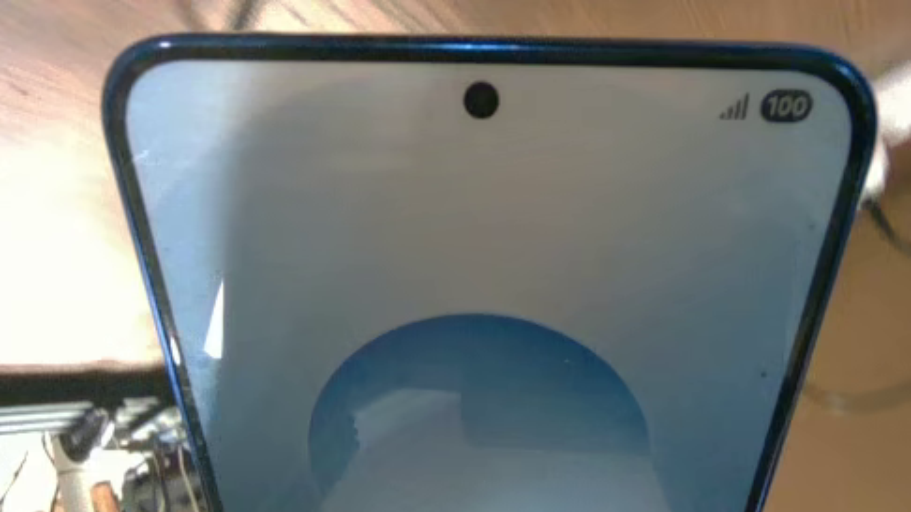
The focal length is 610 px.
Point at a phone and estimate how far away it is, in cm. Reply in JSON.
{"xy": [493, 237], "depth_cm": 6.3}
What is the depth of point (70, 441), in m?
0.44
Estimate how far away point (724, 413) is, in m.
0.07
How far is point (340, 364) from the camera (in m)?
0.07
